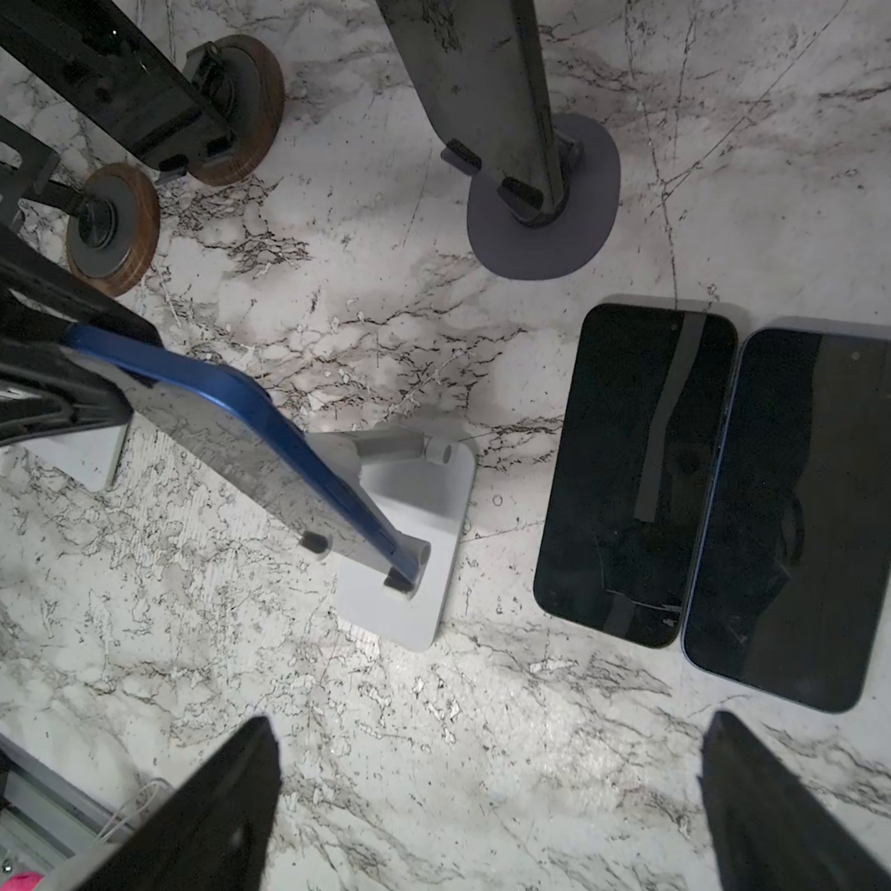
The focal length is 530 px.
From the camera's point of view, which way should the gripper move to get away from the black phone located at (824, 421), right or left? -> left
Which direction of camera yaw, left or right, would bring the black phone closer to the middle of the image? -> right
